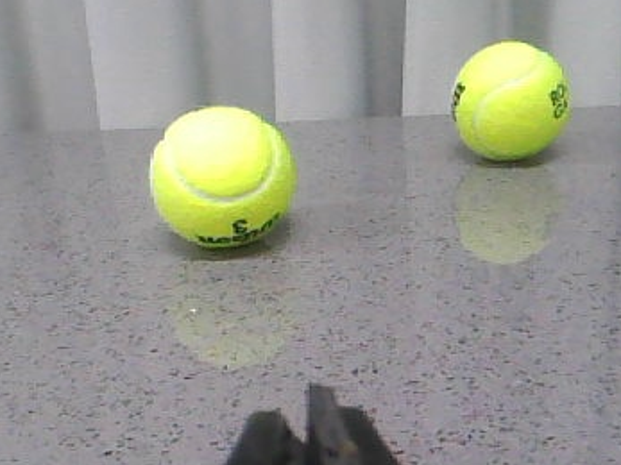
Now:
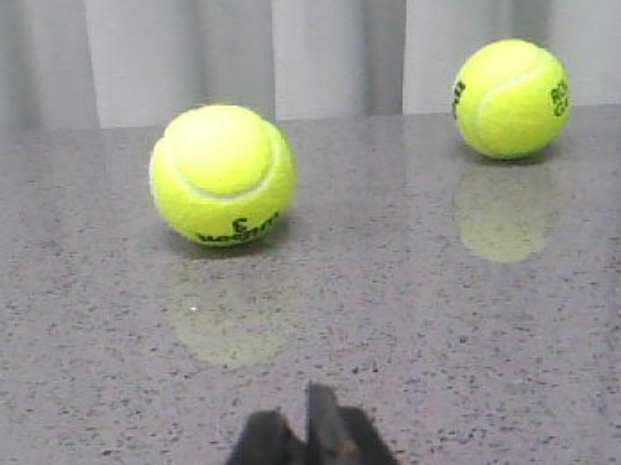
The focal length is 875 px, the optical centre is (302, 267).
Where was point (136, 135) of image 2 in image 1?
[137, 136]
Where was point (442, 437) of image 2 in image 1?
[442, 437]
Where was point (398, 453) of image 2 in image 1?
[397, 453]
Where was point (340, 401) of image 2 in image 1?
[340, 402]
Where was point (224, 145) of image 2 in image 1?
[224, 147]
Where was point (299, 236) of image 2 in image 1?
[299, 238]
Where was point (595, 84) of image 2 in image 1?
[594, 86]
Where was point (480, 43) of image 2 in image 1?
[479, 45]
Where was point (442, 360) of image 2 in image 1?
[442, 361]
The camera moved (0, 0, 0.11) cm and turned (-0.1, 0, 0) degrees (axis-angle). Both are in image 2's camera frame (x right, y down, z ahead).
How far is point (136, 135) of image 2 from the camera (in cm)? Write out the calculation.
Match in image 1: (137, 136)
Lens distortion: small
With the camera's turn undone = (137, 136) rotated by (0.1, 0, 0) degrees = (137, 134)
Disparity in x = 137 − 136 = 1 px, too small to triangulate
Estimated depth ≈ 62.7 cm
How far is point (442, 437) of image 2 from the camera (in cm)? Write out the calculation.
Match in image 1: (442, 437)
Lens distortion: small
With the camera's turn undone = (442, 437) rotated by (0.1, 0, 0) degrees = (442, 435)
Disparity in y = 435 − 437 = -2 px, too small to triangulate
Estimated depth ≈ 26.8 cm
